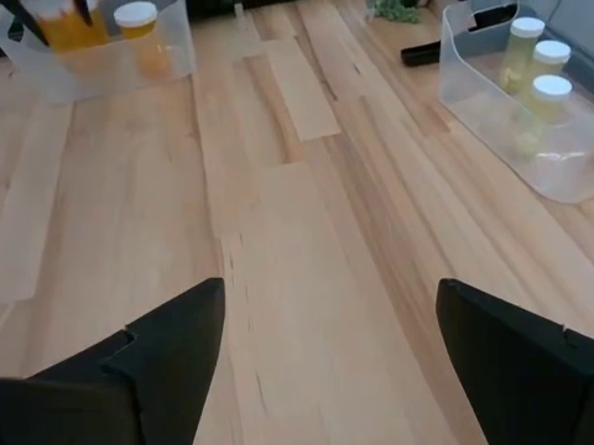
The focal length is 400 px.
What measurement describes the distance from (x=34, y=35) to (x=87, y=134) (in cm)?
12.4

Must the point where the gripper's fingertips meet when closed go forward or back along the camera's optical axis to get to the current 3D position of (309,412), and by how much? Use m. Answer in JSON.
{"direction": "forward", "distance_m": 0.123}

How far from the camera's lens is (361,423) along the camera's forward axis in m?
0.226

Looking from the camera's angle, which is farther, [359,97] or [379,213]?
[359,97]

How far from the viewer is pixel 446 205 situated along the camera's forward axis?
1.049 feet

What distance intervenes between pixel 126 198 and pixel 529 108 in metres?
0.343

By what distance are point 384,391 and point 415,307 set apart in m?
0.060

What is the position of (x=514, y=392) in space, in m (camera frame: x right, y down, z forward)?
(0.041, 0.032, 0.075)

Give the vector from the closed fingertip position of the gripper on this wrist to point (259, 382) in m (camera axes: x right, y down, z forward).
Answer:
(-0.034, 0.079, 0.136)

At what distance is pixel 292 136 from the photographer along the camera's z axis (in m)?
0.390

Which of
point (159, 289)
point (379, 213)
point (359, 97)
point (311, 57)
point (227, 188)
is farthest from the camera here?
point (311, 57)

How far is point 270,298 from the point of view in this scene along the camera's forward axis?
0.281 meters

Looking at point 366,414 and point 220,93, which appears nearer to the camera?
point 366,414

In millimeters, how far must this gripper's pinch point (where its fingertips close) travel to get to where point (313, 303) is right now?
171

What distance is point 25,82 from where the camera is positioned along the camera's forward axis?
1.631 ft

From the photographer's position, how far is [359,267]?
0.954 ft

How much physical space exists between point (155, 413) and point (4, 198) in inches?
15.50

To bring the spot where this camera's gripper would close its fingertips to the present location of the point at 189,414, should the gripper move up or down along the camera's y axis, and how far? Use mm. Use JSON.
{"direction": "down", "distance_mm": 20}

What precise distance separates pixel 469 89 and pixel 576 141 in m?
0.105

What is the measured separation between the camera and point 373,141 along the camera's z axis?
37.5cm

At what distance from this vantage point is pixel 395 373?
0.241 metres

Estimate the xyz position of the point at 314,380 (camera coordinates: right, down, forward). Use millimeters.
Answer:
(11, 96, 243)

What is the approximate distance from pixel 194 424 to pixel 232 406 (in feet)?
0.549

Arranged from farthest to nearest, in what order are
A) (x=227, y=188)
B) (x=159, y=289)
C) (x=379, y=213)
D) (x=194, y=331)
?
(x=227, y=188), (x=379, y=213), (x=159, y=289), (x=194, y=331)

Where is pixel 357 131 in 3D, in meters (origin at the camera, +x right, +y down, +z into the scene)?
(0.058, -0.087, 0.386)

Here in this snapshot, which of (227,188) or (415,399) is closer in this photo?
(415,399)

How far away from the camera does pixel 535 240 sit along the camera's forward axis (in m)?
0.293
